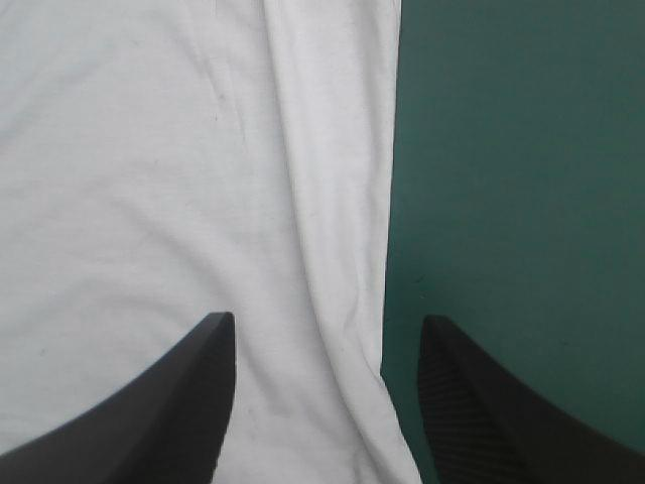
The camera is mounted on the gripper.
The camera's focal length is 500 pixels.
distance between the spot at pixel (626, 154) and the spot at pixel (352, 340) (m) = 0.190
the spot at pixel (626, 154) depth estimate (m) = 0.287
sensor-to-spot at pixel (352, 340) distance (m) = 0.293
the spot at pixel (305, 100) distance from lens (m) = 0.314
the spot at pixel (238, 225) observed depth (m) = 0.311
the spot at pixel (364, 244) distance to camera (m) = 0.303
